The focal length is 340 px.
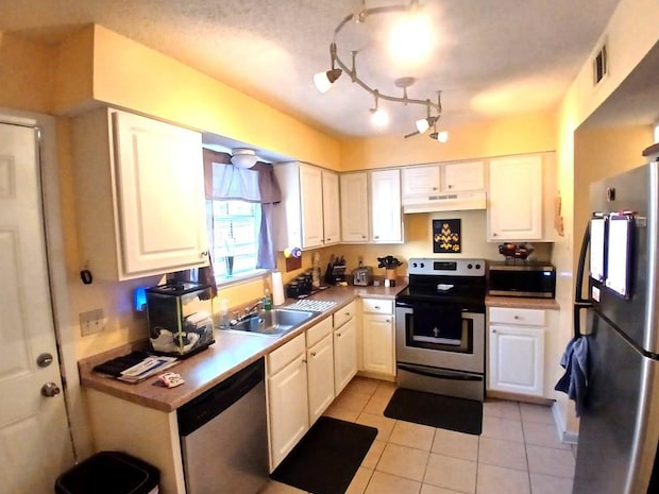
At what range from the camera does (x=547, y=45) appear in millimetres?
1708

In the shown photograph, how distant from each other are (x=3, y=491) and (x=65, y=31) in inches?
78.4

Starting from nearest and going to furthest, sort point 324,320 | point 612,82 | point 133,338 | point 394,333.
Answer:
point 612,82 → point 133,338 → point 324,320 → point 394,333

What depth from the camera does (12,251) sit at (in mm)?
1485

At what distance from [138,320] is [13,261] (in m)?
0.65

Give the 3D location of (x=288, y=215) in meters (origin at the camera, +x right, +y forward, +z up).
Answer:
(-0.37, 3.05, 0.29)

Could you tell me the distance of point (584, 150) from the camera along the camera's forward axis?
218cm

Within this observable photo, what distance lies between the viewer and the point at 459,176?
319 centimetres

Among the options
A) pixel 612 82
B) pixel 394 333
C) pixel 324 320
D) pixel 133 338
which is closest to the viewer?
pixel 612 82

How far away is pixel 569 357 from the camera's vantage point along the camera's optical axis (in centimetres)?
165

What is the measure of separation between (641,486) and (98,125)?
8.22 ft

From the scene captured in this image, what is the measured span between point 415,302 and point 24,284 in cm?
265

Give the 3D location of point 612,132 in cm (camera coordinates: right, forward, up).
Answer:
(182, 213, 74)

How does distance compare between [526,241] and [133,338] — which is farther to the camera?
[526,241]

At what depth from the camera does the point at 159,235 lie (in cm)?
171

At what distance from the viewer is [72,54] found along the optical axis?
1510mm

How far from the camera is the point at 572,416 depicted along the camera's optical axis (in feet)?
7.65

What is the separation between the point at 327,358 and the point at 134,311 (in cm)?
144

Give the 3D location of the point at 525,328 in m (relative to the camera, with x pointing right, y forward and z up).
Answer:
(1.62, 2.75, -0.67)

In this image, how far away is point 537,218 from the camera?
2889 millimetres

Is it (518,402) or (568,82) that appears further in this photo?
(518,402)

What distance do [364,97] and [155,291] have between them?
1.85m

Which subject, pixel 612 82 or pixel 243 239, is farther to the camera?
pixel 243 239
